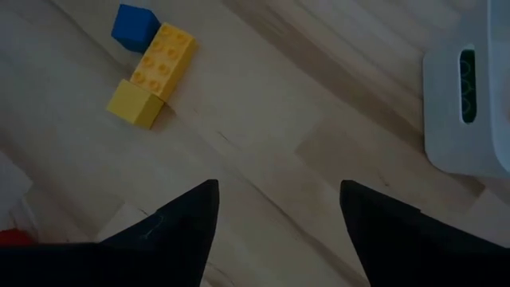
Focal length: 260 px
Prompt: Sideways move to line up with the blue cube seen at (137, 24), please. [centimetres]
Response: Best guess: 11.6 cm to the left.

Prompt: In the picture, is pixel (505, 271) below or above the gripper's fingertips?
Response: In the picture, pixel (505, 271) is below the gripper's fingertips.

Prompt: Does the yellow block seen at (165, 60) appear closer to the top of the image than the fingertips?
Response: Yes.

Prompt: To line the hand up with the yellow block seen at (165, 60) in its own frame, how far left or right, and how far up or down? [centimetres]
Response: You'd move 9.3 cm to the left and 4.5 cm up.

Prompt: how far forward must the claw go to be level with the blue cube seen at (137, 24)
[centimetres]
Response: That'd be 15.0 cm.

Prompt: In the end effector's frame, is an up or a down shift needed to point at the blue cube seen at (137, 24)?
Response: In the end effector's frame, the vertical direction toward the blue cube seen at (137, 24) is up.

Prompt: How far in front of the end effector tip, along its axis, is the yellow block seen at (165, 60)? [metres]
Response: Something like 0.144 m.

